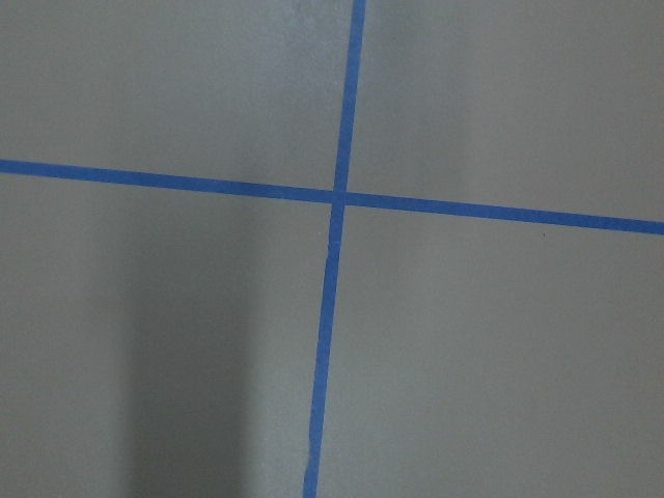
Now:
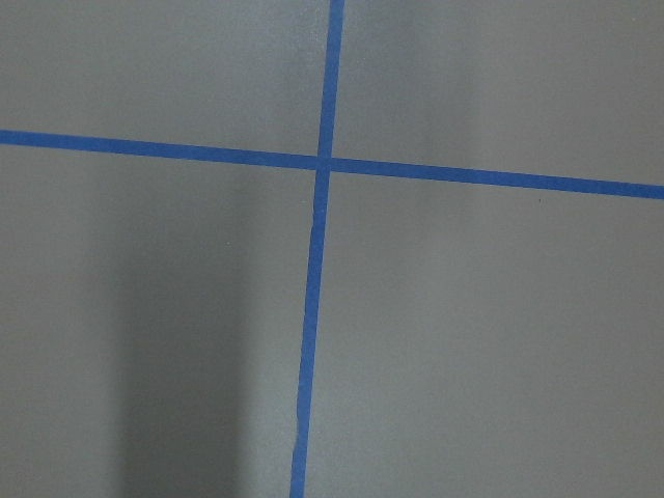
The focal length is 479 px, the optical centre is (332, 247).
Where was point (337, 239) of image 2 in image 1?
[351, 269]
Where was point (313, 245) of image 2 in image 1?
[328, 274]
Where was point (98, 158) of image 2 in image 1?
[126, 189]
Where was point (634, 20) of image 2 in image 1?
[632, 66]
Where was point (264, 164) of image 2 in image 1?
[282, 197]
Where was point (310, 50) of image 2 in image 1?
[328, 91]
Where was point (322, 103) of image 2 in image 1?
[338, 140]
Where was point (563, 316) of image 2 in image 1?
[565, 346]
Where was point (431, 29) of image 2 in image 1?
[441, 73]
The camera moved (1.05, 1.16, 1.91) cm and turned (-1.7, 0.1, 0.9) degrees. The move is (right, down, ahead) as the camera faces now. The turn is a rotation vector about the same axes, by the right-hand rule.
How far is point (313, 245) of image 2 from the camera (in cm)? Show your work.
Same point in image 1: (328, 274)
Lens distortion: small
Corrected for the turn = (328, 274) rotated by (1.7, -0.1, -0.9) degrees = (327, 260)
Disparity in y = 260 − 245 = 15 px
Pixels from centre = 260 − 247 = 13 px
Depth = (focal length × move down − pixels from centre × move ahead) ÷ disparity = (479 × 1.16 − 13 × 1.91) ÷ 15 = (555.64 − 24.83) ÷ 15 = 530.81 ÷ 15 = 35.4 cm
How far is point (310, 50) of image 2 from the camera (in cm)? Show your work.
Same point in image 1: (328, 91)
Lens distortion: small
Corrected for the turn = (328, 91) rotated by (1.7, -0.1, -0.9) degrees = (325, 75)
Disparity in y = 75 − 50 = 25 px
Pixels from centre = 75 − 247 = -172 px
Depth = (focal length × move down − pixels from centre × move ahead) ÷ disparity = (479 × 1.16 − (-172) × 1.91) ÷ 25 = (555.64 − (-328.52)) ÷ 25 = 884.16 ÷ 25 = 35.4 cm
